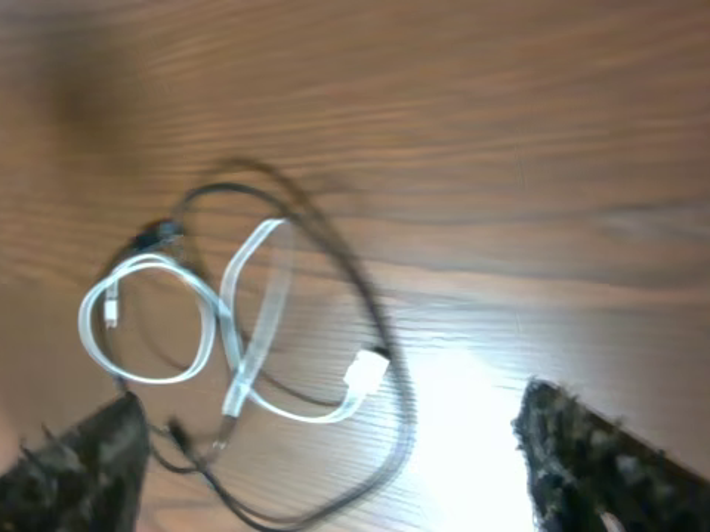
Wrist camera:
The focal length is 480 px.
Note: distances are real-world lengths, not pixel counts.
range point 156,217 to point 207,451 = 7.5 inches
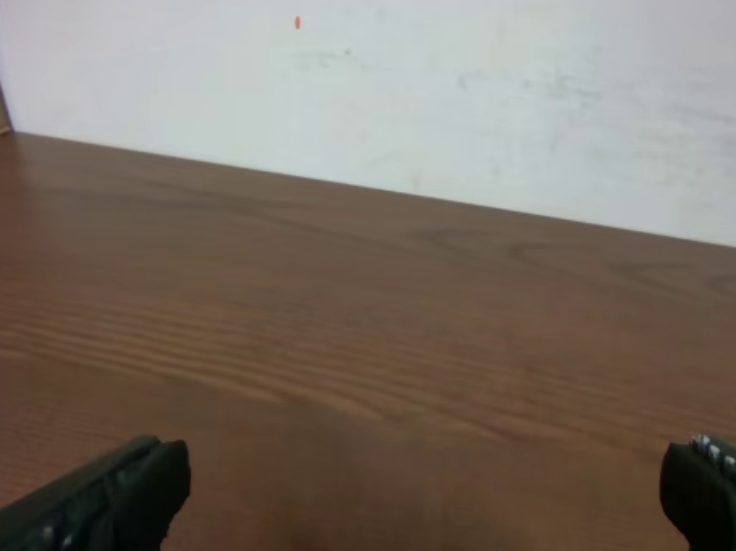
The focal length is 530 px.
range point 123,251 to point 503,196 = 15.4 inches
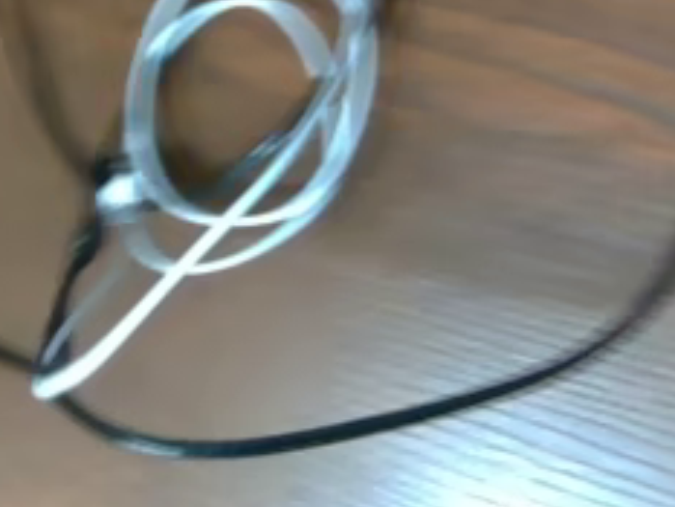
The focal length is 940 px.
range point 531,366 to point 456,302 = 1.2 inches
